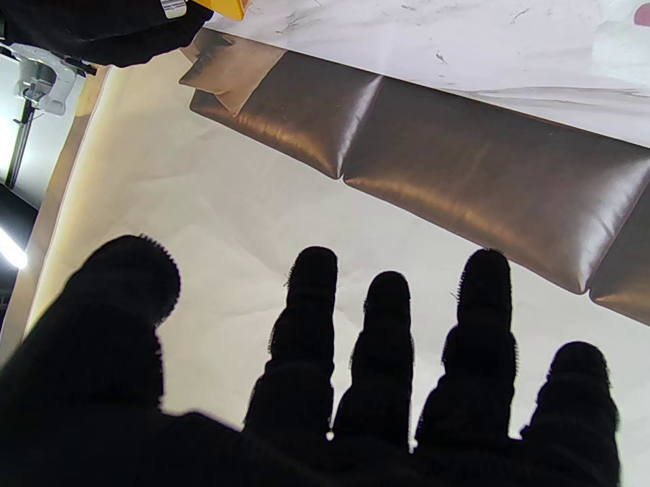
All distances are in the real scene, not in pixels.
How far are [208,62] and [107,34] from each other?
0.536 m

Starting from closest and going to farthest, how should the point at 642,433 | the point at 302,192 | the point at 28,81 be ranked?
the point at 642,433, the point at 302,192, the point at 28,81

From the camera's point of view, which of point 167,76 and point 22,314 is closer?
point 167,76

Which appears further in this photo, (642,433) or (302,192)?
(302,192)

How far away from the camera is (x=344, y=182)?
23.71 inches

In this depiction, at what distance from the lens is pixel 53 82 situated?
8.414 feet

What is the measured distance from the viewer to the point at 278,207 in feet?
2.164

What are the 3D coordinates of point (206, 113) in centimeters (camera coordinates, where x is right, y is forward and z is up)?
(-23.2, 76.5, 25.9)

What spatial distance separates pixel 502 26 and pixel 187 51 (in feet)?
2.317

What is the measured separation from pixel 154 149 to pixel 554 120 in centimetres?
75.7

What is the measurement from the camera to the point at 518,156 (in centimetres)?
47.7

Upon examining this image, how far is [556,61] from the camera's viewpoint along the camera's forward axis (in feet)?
1.036

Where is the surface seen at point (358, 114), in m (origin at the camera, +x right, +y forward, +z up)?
(0.056, 0.603, 0.210)

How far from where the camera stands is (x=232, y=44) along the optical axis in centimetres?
75.3

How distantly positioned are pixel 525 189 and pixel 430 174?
0.131 m

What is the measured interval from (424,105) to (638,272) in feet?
1.184

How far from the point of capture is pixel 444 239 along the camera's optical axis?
51.8 centimetres

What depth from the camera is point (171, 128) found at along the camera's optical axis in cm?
80.6

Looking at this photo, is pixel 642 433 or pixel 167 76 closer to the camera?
pixel 642 433

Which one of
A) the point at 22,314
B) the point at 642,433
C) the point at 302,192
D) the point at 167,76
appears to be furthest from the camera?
the point at 22,314

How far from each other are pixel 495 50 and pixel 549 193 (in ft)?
0.678

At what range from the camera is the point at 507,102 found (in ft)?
1.514

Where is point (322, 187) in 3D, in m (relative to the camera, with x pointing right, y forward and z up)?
(-0.002, 0.621, 0.093)
